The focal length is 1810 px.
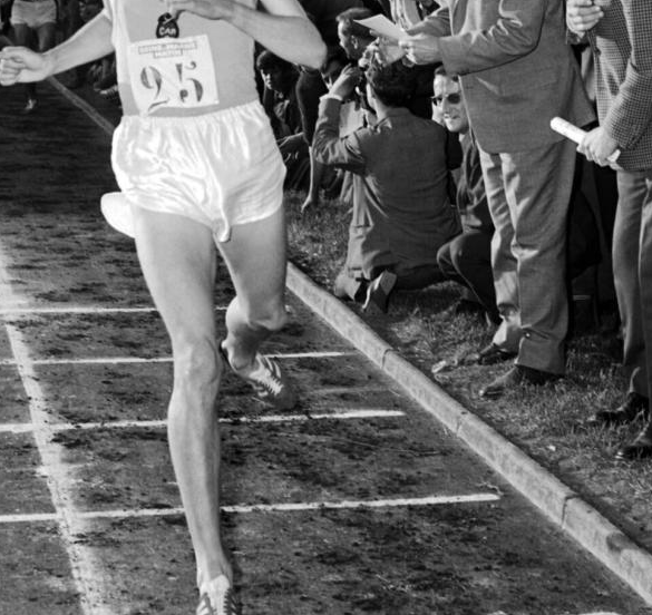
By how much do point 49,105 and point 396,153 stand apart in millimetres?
14703

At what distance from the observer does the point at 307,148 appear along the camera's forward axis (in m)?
13.9

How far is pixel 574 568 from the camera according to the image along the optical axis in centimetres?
614

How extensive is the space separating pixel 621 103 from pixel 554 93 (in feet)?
3.41

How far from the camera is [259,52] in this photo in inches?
602

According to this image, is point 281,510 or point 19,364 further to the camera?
point 19,364

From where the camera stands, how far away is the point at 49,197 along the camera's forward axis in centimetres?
1543

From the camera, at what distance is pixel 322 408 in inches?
327

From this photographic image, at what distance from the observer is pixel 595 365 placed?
8.50 meters

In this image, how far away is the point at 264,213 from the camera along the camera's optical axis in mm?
5690

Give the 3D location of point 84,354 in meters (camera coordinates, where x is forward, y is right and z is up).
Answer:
(9.36, -1.23, -0.24)

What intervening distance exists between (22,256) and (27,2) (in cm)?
1251

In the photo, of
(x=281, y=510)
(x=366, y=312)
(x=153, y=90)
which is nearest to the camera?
(x=153, y=90)

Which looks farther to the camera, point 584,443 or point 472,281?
point 472,281

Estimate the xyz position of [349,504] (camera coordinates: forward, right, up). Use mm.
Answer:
(6818, 88, -729)

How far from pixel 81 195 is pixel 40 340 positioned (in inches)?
240

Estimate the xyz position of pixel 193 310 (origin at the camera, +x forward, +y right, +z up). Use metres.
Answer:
(5.43, -0.39, -0.01)

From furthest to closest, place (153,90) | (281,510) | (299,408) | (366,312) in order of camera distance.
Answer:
1. (366,312)
2. (299,408)
3. (281,510)
4. (153,90)

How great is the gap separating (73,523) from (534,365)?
252 cm

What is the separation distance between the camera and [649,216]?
713 centimetres

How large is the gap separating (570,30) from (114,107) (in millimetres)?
16197

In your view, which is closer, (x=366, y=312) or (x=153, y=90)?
(x=153, y=90)

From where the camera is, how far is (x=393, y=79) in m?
9.81
